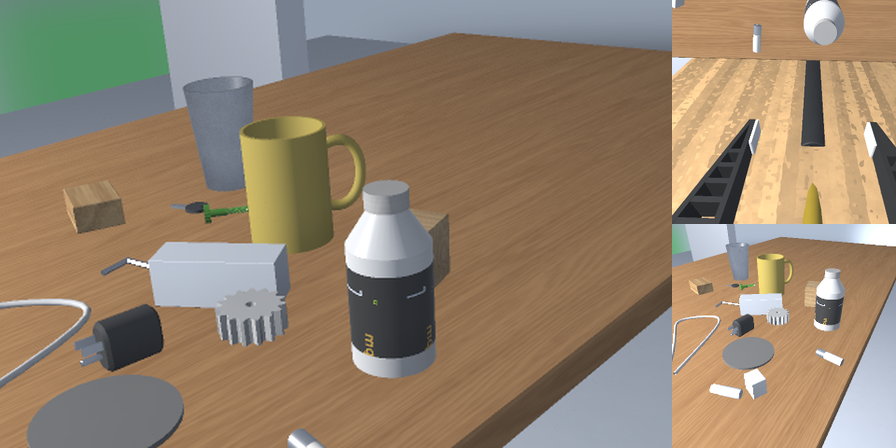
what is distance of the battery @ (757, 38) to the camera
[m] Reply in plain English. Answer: 0.380 m.
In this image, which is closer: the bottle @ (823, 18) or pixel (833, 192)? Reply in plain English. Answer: The bottle @ (823, 18) is closest.
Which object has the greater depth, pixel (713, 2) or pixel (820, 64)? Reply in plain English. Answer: Pixel (820, 64) is further.
